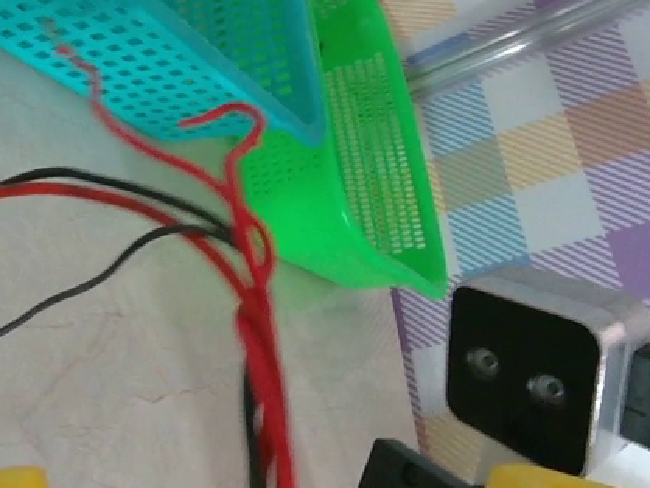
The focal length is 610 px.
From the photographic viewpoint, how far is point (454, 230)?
849mm

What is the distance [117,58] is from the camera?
0.29 meters

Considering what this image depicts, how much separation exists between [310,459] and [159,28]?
0.34 meters

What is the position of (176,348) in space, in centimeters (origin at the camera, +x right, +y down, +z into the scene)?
(-9.0, 6.4, 36.3)

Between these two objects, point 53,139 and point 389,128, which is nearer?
point 53,139

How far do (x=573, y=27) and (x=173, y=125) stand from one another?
0.66 metres

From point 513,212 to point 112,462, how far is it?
65.2cm

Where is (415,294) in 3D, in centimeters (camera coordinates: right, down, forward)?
(12.2, 6.9, 84.6)

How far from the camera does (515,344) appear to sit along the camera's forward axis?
0.489ft

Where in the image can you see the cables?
[258, 300]

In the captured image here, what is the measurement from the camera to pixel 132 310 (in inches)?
13.27

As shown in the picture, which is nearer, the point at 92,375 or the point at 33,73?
the point at 92,375

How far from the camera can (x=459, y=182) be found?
86.5cm

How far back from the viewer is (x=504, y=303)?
0.15 meters

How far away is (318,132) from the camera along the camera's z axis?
380mm

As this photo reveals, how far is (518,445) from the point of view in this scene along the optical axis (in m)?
0.15

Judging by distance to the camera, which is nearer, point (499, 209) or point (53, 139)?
point (53, 139)

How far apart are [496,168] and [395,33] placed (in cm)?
22.5
